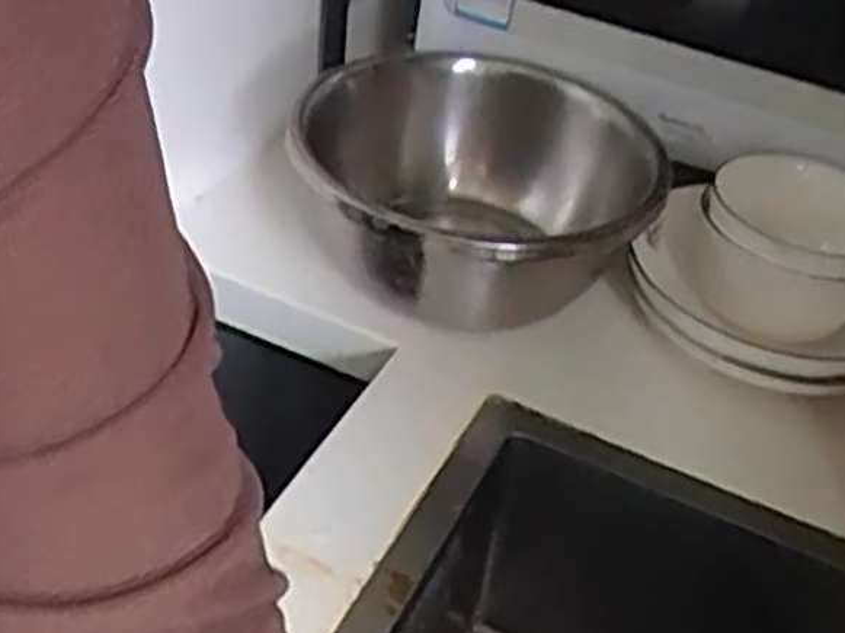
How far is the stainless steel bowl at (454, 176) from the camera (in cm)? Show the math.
Endpoints: (291, 161), (670, 163)
Physical size ≈ 26.0 cm
Apparent size = √((670 − 291)² + (163 − 161)²) = 379 px
Focal length ≈ 1090 px
Distance from the camera = focal length × physical size / apparent size = 1090 × 26.0 / 379 = 74.8 cm
